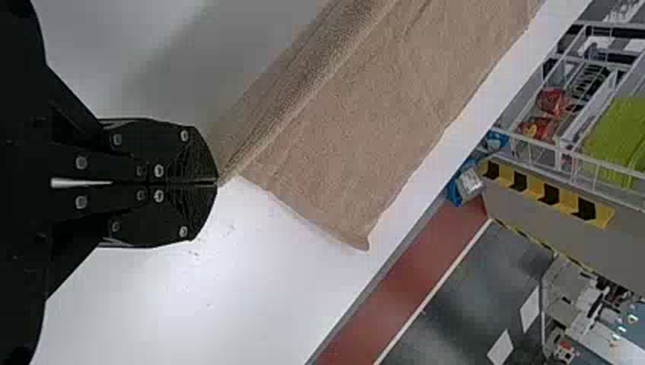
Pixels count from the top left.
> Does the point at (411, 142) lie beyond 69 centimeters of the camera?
nope
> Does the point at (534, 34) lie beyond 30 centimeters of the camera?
yep
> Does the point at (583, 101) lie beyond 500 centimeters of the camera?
nope
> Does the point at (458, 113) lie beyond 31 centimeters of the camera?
yep
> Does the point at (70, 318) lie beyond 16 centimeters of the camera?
yep
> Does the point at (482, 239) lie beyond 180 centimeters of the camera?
yep
